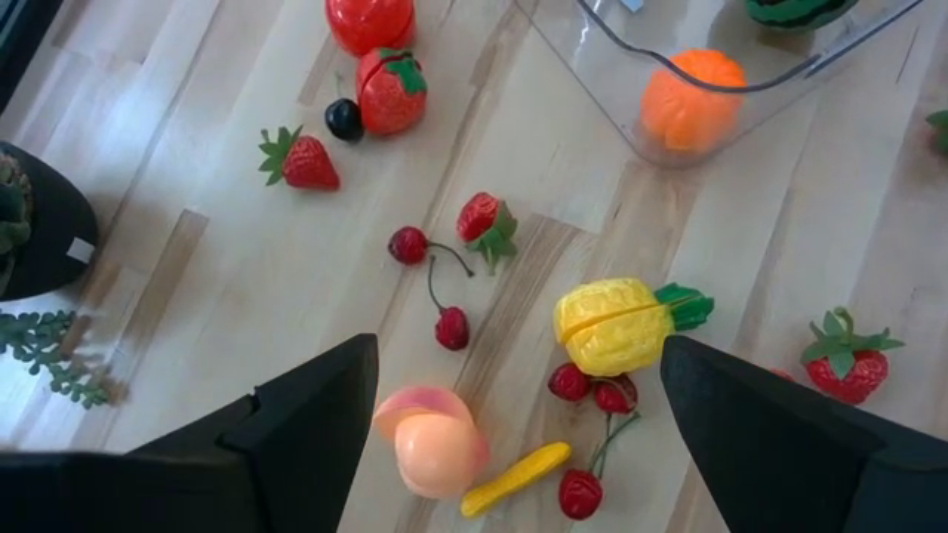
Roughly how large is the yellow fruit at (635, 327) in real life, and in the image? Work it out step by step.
True span ≈ 7.4 cm
Edges: (554, 327), (696, 327)
Apparent span = 696 − 554 = 142 px
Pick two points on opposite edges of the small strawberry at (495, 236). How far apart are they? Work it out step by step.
True span ≈ 3.8 cm
Edges: (467, 204), (512, 255)
Apparent span = √((512 − 467)² + (255 − 204)²) = 68 px
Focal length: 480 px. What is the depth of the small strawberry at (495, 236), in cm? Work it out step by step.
Depth = focal length × true span / apparent span = 480 × 3.8 / 68 = 26.8 cm
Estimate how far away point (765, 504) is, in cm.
7.4
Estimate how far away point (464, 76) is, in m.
0.307
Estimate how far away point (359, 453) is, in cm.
9.4
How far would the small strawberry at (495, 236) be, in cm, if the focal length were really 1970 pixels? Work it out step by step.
Depth = focal length × true span / apparent span = 1970 × 3.8 / 68 = 110.1 cm
